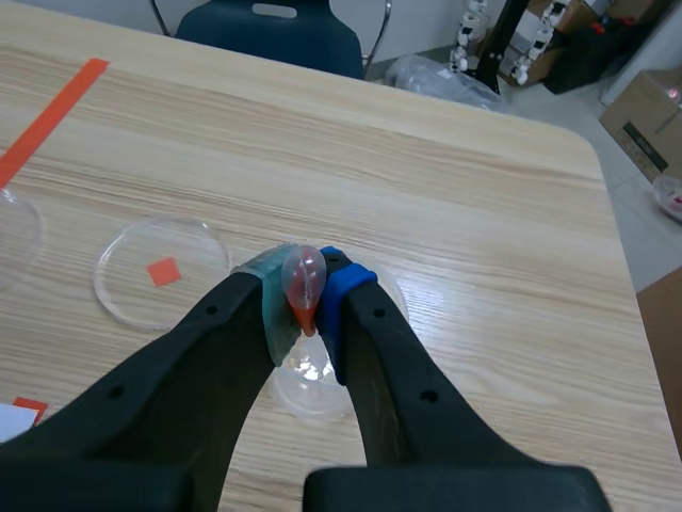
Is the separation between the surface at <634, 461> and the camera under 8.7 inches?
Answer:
No
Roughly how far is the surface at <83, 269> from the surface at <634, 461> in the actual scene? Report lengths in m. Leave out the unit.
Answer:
0.409
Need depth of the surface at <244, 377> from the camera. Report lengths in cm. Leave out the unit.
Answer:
9.7
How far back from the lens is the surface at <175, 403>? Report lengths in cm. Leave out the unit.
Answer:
7.2
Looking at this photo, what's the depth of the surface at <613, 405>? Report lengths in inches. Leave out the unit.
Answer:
11.9
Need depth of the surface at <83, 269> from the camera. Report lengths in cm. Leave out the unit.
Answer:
29.7
